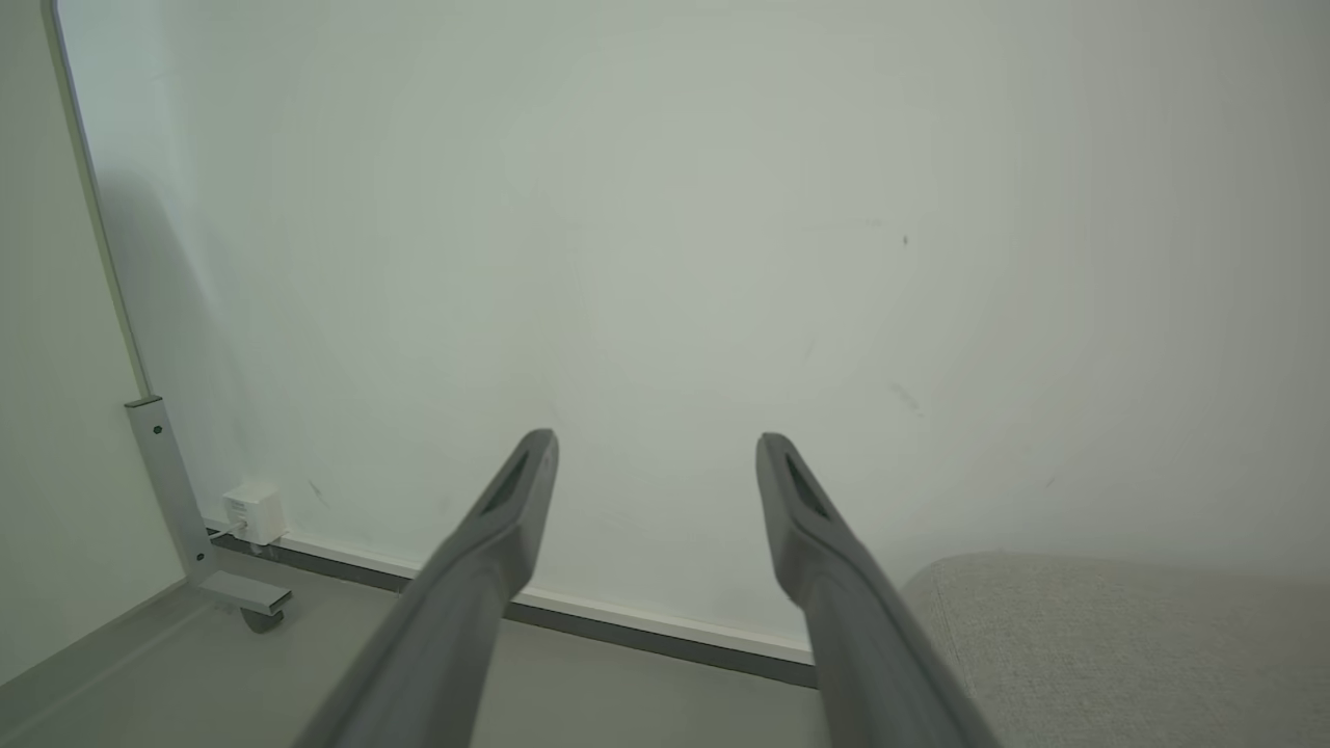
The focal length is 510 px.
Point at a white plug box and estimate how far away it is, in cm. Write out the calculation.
Pixel: (251, 502)
Endpoints: (246, 483), (262, 545)
Size in pixels = √((262 − 246)² + (545 − 483)²) = 64 px
Actual size ≈ 11.5 cm
Depth = focal length × actual size ÷ size in pixels = 510 × 11.5 ÷ 64 = 91.6 cm
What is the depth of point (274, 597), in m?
0.770
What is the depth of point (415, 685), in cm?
6.1
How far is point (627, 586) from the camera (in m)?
0.756
